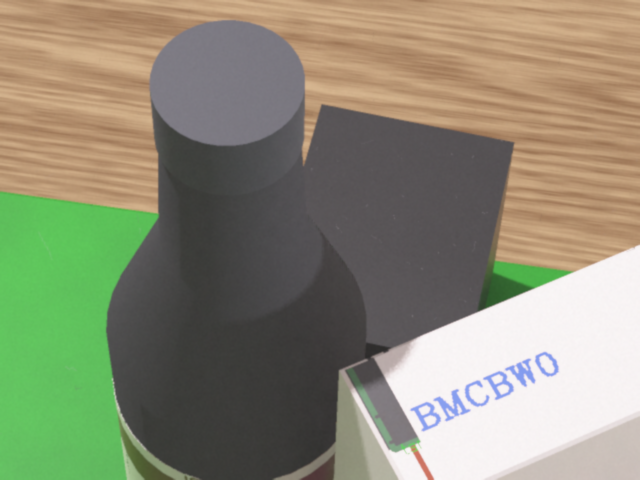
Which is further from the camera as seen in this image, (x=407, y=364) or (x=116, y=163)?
(x=116, y=163)

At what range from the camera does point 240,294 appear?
436 millimetres

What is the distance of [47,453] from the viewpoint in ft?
2.007

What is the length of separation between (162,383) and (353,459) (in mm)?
46

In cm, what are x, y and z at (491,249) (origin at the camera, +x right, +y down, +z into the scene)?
(4.8, 0.3, 57.6)

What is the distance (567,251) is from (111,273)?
988 millimetres

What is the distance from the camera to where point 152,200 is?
1618 mm

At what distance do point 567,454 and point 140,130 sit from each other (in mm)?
1253

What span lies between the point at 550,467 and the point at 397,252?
5.99 inches

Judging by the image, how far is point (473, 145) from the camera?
586 millimetres

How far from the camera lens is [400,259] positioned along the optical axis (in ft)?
1.857

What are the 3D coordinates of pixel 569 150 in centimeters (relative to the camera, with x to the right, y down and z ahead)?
(19.8, -7.1, 164.9)

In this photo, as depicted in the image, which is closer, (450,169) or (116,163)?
(450,169)

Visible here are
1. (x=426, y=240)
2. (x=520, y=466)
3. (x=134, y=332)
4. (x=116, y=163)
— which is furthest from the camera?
(x=116, y=163)

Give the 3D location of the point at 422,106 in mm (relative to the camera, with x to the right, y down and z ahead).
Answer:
(83, -107, 1670)

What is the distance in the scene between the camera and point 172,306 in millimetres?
444

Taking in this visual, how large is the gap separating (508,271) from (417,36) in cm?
107.5

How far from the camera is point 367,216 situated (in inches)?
22.57

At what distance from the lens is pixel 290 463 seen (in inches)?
18.83

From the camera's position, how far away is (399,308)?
21.96 inches

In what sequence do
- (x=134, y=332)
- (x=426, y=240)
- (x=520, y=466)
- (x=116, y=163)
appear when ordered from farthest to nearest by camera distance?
1. (x=116, y=163)
2. (x=426, y=240)
3. (x=134, y=332)
4. (x=520, y=466)

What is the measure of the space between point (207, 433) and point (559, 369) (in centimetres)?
8.3

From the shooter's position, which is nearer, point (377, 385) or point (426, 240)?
point (377, 385)
